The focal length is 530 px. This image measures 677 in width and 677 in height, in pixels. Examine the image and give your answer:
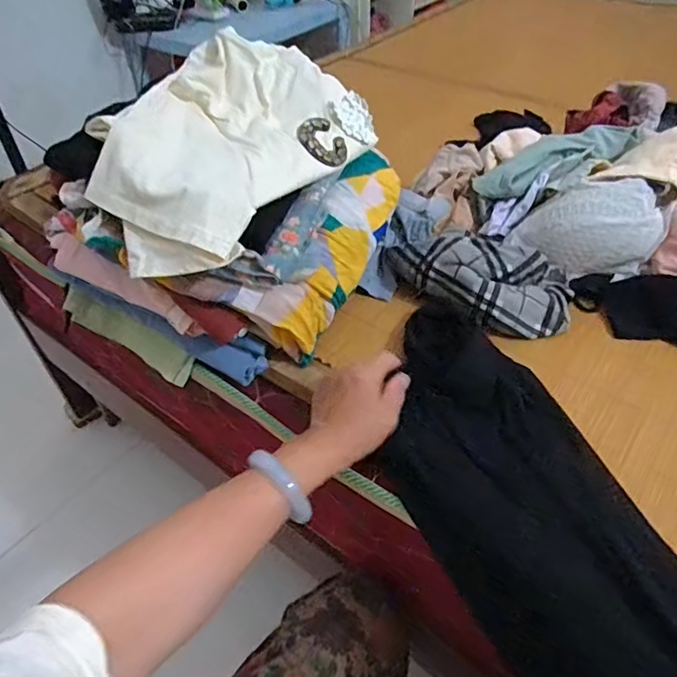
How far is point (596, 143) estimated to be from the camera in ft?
2.294

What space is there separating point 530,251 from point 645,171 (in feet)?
0.554

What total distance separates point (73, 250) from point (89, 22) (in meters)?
2.139

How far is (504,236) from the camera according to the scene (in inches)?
26.63

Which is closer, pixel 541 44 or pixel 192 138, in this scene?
pixel 192 138

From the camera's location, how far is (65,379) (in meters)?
1.338

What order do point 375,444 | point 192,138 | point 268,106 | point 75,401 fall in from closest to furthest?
point 375,444, point 192,138, point 268,106, point 75,401

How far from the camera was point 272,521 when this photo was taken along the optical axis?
1.356 feet

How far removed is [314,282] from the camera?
545 mm

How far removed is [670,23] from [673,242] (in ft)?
4.162

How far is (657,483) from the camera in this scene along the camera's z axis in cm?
47.8

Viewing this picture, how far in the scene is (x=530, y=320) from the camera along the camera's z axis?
0.605 m

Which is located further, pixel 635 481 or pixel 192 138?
pixel 192 138

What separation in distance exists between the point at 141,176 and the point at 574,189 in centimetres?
48.8

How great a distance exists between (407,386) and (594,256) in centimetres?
30.3

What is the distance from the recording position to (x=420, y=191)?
0.754m

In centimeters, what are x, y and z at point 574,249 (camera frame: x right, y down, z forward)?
(27.7, -10.5, 62.3)

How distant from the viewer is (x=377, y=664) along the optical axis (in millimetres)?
501

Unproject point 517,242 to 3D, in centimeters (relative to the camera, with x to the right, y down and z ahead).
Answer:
(22.0, -11.7, 64.7)

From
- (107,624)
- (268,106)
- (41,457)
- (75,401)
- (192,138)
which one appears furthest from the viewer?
(41,457)

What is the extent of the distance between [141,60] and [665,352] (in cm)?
225.5

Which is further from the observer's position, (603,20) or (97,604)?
(603,20)

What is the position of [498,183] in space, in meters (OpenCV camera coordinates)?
(0.198, -0.192, 0.656)
